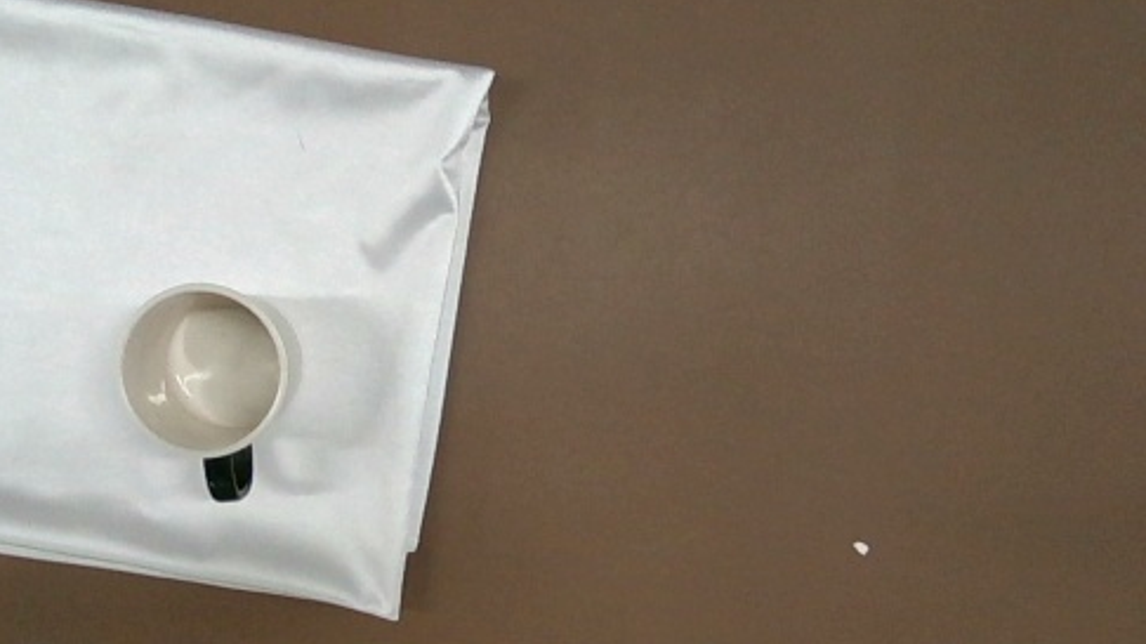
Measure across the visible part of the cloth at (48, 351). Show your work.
Actual span: about 34.7 cm
Edge pixels: (16, 554), (104, 6)
Span in the image = sqrt((104 - 16)^2 + (554 - 6)^2) = 555 px
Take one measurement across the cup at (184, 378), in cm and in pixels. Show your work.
Actual span: about 10.2 cm
Edge pixels: (122, 354), (274, 414)
Span in the image = sqrt((274 - 122)^2 + (414 - 354)^2) = 163 px
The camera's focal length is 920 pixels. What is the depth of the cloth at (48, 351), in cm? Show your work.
Depth = focal length * actual span / span in the image = 920 * 34.7 / 555 = 57.5 cm
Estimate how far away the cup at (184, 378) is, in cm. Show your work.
Depth = focal length * actual span / span in the image = 920 * 10.2 / 163 = 57.6 cm
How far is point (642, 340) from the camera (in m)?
0.588
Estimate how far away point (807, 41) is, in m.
0.576
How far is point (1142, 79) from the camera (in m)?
0.582
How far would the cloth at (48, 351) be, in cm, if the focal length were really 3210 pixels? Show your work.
Depth = focal length * actual span / span in the image = 3210 * 34.7 / 555 = 200.7 cm
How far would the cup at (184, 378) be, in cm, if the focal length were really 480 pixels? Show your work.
Depth = focal length * actual span / span in the image = 480 * 10.2 / 163 = 30.0 cm
